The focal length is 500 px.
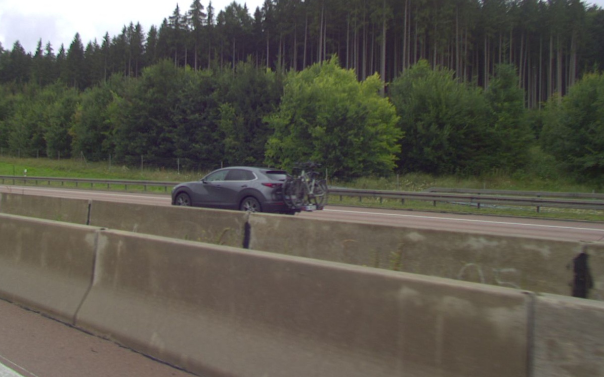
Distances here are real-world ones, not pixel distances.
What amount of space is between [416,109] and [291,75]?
520 inches

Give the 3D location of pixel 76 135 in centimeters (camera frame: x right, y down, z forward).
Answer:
(-2855, -637, 6043)

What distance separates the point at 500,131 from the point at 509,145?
1.28m

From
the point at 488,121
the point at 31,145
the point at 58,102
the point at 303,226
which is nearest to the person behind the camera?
the point at 303,226

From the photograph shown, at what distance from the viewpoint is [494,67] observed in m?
46.2

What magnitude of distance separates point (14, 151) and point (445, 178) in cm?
5944

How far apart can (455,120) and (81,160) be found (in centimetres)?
4187

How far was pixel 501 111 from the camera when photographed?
4431cm

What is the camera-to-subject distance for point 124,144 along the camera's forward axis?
50.8 m

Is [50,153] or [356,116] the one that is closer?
[356,116]

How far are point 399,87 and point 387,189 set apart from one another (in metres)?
37.2

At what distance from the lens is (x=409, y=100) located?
142 feet

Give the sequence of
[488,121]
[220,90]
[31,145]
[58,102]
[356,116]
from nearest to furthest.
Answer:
[356,116], [488,121], [220,90], [31,145], [58,102]

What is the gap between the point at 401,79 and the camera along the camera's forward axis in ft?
154

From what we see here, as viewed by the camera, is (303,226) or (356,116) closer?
(303,226)

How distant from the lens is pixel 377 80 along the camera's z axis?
1666 inches

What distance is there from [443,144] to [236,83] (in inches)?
805

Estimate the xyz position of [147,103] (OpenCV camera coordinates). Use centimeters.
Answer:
(-1572, -838, 4960)

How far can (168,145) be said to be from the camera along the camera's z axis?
4878 cm

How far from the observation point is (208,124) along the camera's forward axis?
46.1 metres

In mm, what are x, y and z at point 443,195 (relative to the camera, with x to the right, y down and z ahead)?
(5529, 248, 21145)

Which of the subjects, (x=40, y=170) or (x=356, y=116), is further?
(x=40, y=170)

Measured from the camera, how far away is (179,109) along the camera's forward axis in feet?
155
